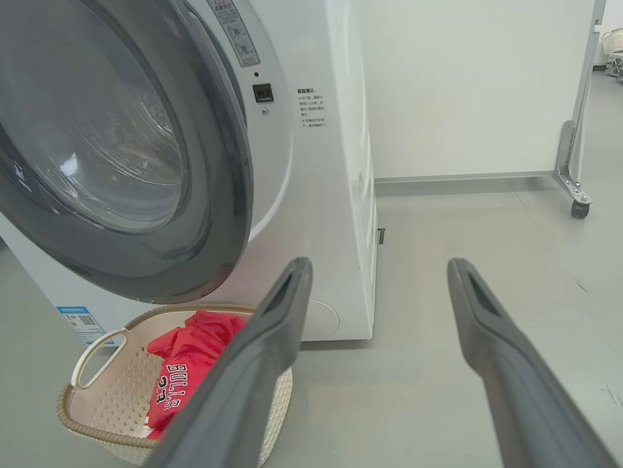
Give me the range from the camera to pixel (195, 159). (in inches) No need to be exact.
I'd say 14 in.

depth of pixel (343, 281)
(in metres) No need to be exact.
It's about 0.54 m away.

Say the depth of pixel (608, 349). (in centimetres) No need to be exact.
Somewhere near 51 cm.

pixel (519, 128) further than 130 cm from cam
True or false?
False

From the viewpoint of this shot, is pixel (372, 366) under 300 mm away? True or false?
False

